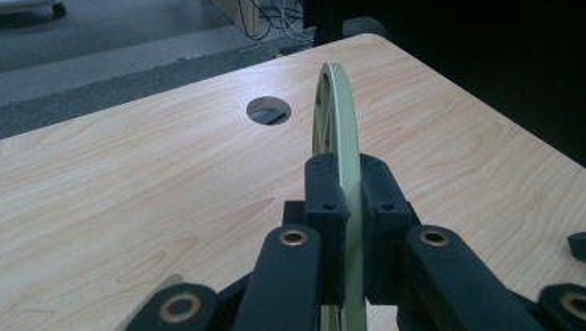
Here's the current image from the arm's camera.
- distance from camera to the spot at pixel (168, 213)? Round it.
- About 0.3 meters from the camera.
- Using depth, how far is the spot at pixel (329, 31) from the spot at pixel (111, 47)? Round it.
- 0.9 meters or so.
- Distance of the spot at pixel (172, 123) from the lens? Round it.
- About 0.4 meters.
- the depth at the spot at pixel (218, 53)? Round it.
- That's 1.5 meters.
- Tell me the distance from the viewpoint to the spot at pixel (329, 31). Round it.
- Estimated at 1.4 meters.
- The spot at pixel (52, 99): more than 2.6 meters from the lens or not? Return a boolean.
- False
